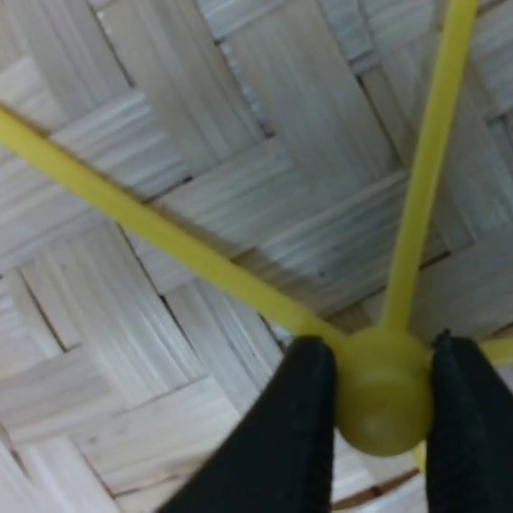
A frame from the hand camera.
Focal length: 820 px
Prompt: Ignore everything else; how wide is the small yellow hub (centimeters)? Digits only.
Response: 1.2

Prompt: Camera distance of the small yellow hub (centimeters)? Digits only.
Response: 10.7

